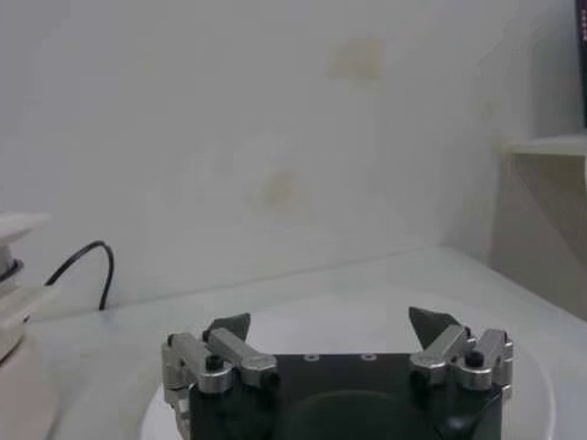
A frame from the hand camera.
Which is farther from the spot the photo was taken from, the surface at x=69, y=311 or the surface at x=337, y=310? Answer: My answer is the surface at x=69, y=311.
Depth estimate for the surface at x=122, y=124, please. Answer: 23.6 inches.
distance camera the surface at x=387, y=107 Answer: Around 24.5 inches.
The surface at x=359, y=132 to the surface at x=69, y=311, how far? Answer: Roughly 21.5 inches in a straight line.
